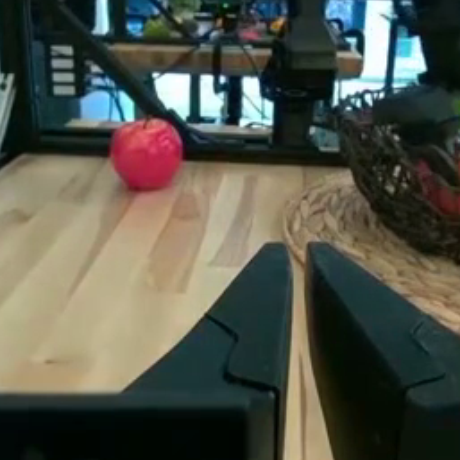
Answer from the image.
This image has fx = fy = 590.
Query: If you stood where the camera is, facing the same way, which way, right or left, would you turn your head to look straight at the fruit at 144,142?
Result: Left.
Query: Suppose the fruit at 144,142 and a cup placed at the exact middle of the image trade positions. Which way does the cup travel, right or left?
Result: Left.
